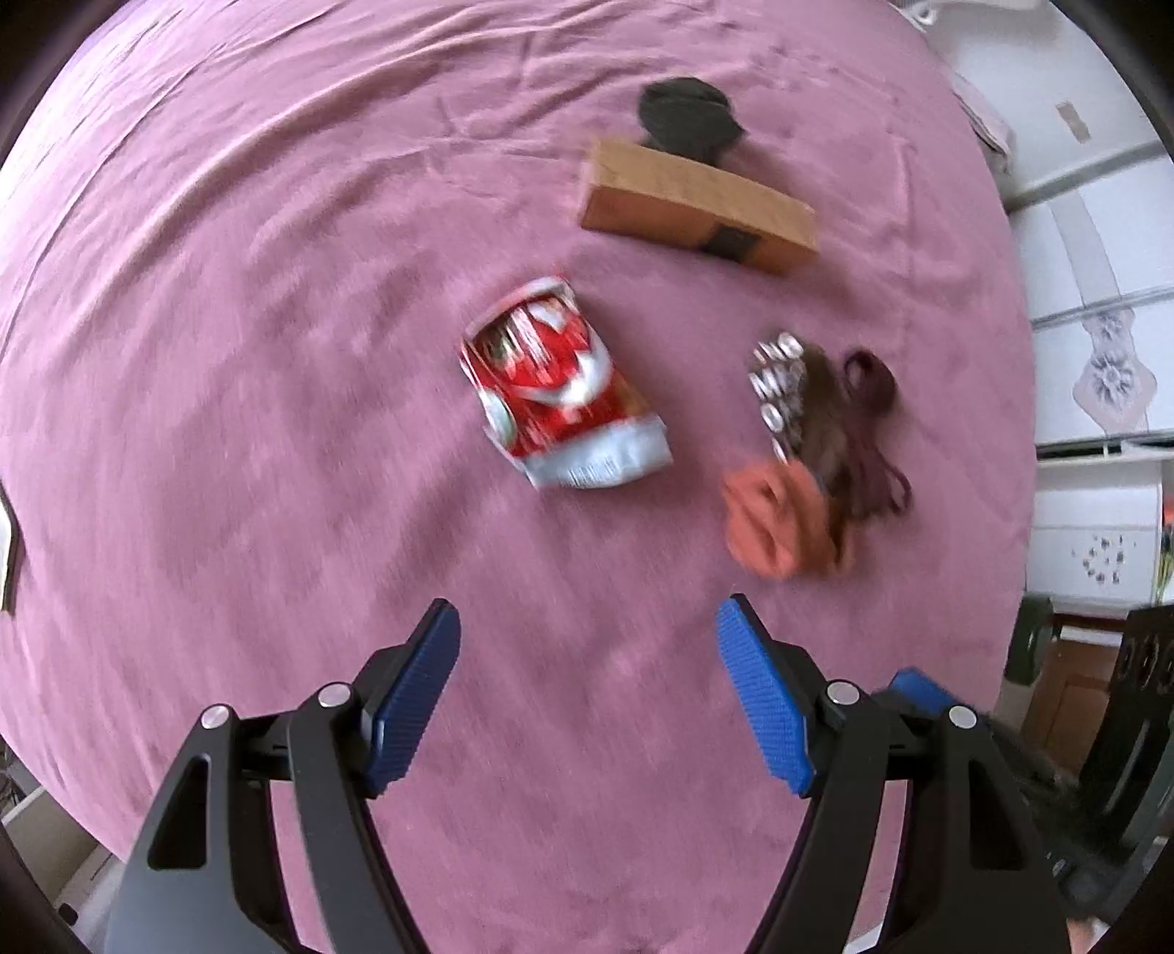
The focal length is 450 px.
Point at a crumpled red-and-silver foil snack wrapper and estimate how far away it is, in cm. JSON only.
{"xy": [562, 393], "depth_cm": 16.0}
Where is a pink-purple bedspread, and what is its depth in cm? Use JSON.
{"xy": [257, 412], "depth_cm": 14.8}
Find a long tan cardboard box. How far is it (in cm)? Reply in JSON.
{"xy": [694, 210], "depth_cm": 17.4}
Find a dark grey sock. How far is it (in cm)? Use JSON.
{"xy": [687, 118], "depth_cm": 17.6}
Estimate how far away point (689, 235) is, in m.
0.194
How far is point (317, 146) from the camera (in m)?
0.153
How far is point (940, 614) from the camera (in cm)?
25.2
